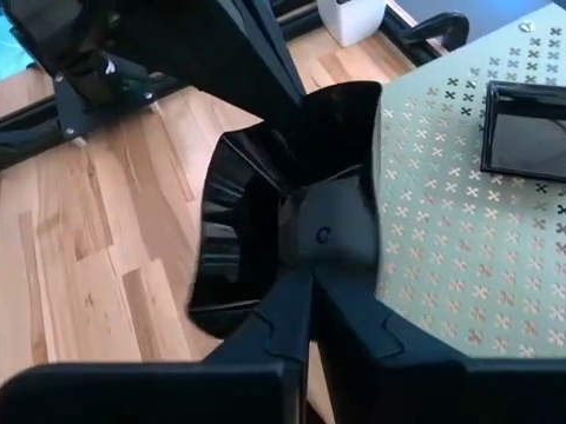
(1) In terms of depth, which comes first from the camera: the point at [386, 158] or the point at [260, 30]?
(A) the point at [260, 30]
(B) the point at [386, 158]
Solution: A
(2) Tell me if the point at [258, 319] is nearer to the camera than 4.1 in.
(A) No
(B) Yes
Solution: B
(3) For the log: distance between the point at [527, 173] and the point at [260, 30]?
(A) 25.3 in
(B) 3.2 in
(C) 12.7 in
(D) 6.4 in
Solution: D
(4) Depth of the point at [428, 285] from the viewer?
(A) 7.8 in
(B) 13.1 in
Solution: A
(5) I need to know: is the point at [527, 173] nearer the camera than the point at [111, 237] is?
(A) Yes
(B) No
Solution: A
